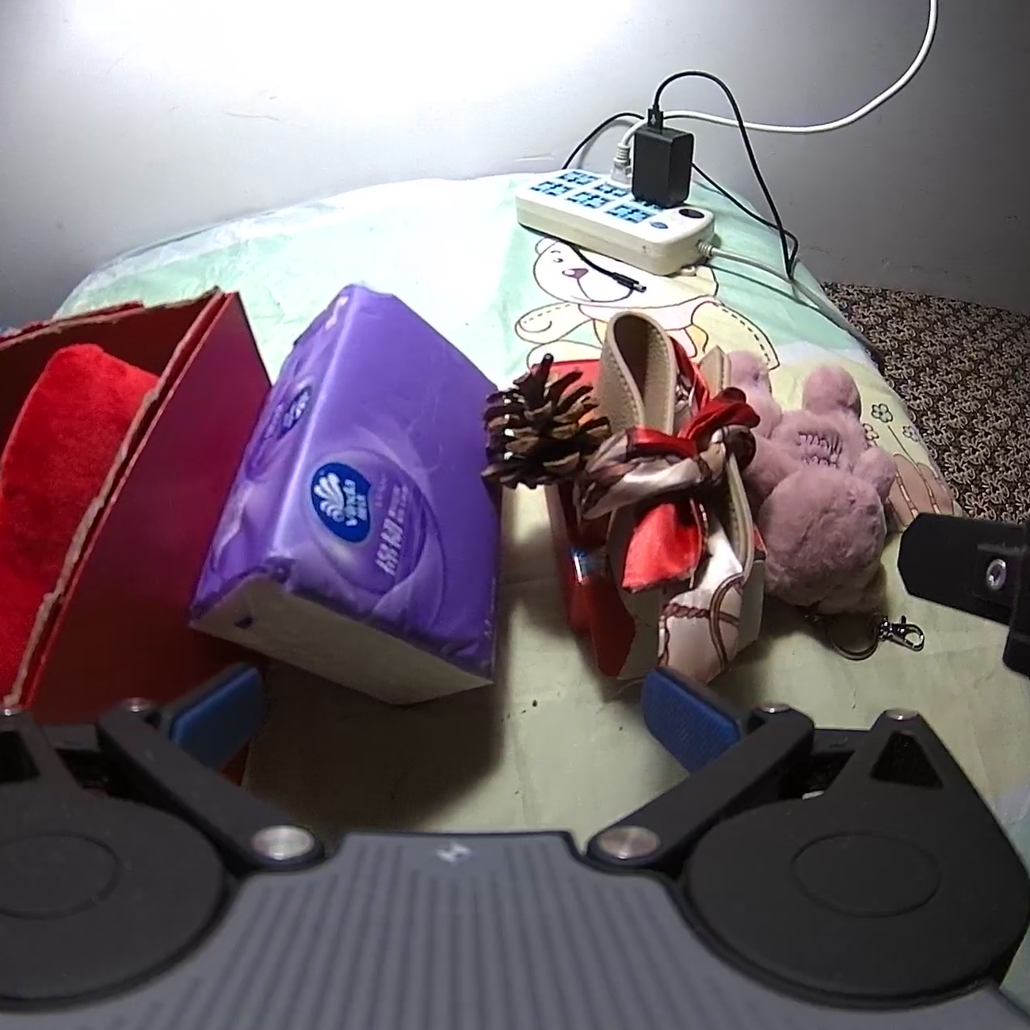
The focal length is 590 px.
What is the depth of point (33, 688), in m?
0.110
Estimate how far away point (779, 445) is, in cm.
24.5
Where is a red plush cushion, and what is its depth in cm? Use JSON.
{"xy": [82, 406], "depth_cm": 16.1}
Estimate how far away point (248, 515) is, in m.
0.180
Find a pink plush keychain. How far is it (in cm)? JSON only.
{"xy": [817, 484], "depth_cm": 21.2}
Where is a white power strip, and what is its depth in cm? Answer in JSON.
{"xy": [574, 205], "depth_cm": 41.6}
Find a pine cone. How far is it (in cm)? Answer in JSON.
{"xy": [543, 430], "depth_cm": 20.7}
